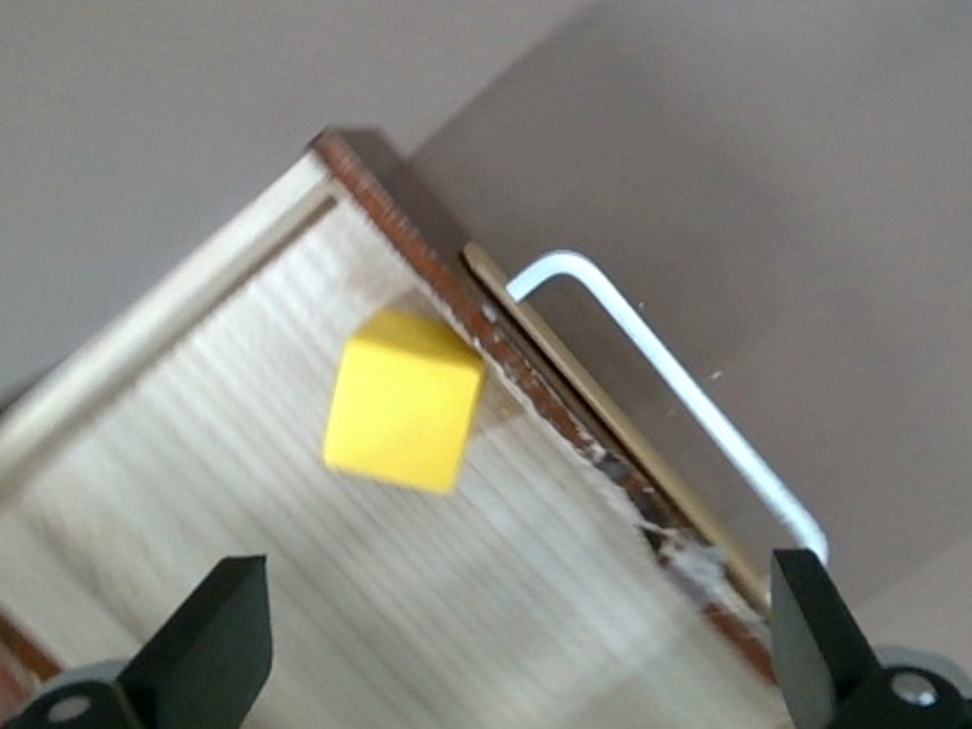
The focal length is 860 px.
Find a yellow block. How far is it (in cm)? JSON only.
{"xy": [407, 381], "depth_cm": 29.7}
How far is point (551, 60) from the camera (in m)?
0.423
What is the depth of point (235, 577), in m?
0.138
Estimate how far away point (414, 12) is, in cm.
42.2
